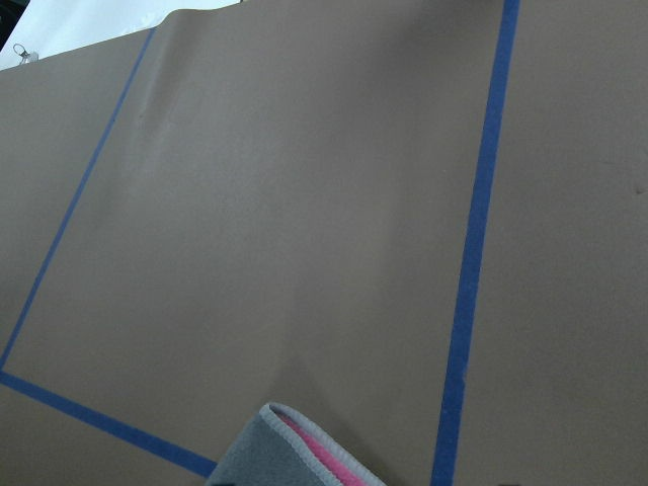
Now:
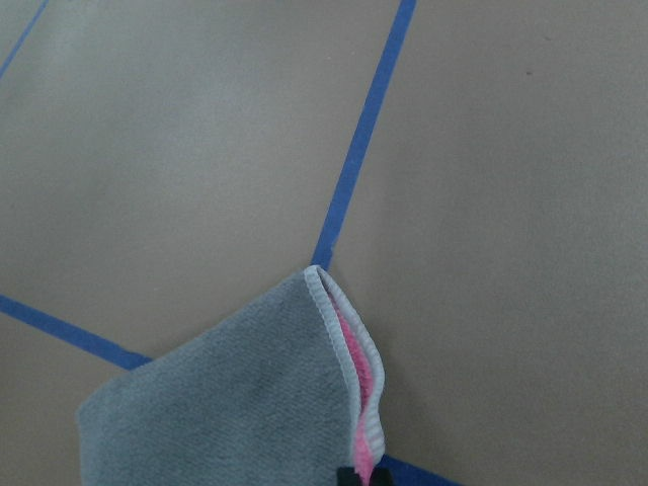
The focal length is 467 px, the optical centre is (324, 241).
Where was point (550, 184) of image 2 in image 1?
out of view
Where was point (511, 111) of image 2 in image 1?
[627, 234]
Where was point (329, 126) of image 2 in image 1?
[435, 247]
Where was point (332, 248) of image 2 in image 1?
[463, 378]
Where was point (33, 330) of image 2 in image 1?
[160, 461]
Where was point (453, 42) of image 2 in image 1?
[549, 160]
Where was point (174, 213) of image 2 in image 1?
[287, 338]
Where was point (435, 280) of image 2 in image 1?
[581, 415]
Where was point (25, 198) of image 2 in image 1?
[129, 321]
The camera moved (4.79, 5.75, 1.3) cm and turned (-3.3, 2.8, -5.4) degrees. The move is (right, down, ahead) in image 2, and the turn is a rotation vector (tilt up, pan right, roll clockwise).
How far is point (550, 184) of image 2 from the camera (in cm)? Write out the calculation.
Same point in image 1: out of view, so can't triangulate
Estimated depth ≈ 19.8 cm
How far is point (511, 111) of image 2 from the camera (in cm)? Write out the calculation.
Same point in image 1: (627, 234)
Lens distortion: small
Corrected for the turn = (627, 234) rotated by (3.3, -2.8, 5.4) degrees = (596, 234)
Shift in y = 234 − 111 = 123 px
Pixels from centre = 234 − 241 = -7 px
Depth = (focal length × move down − pixels from centre × move ahead) / shift = (467 × 5.75 − (-7) × 1.3) / 123 = (2685.25 − (-9.1)) / 123 = 2694.35 / 123 = 21.9 cm
